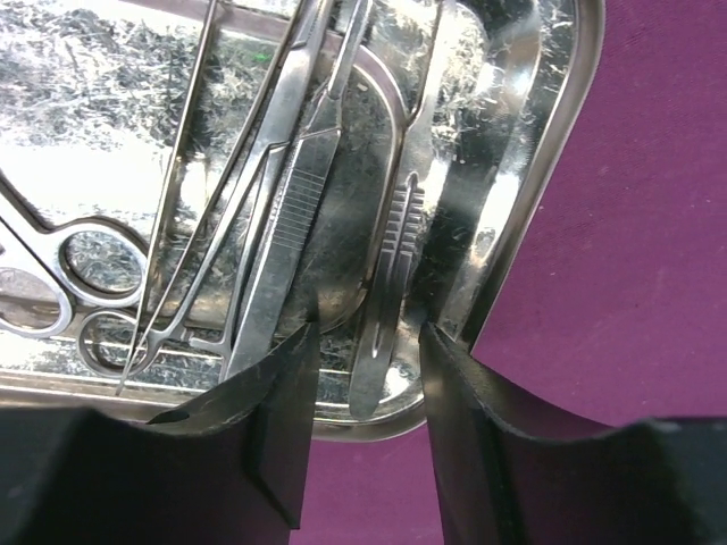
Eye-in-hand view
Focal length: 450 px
Prompt: Which one is deeper in the image, the spot at pixel [619, 82] or the spot at pixel [300, 319]?
Response: spot at pixel [300, 319]

Prompt: Who's farther from the camera here, the tray wall at [561, 124] or the spot at pixel [629, 261]?
Response: spot at pixel [629, 261]

Prompt: Roughly how far is the spot at pixel [369, 349] from the tray wall at [561, 124] in the actual scene in cm?
Response: 8.9

Prompt: Report the point-to-point distance between the flat scalpel handle at [394, 244] and the spot at pixel [433, 102]. Report lengths in cm.
Response: 4.1

Prompt: Give the 3D distance separating the spot at pixel [386, 84] and the spot at pixel [360, 89]. Report lengths in cm.
Response: 0.7

Prompt: Of the spot at pixel [360, 89] and the spot at pixel [369, 349], which one is farther from the camera?
Response: spot at pixel [369, 349]

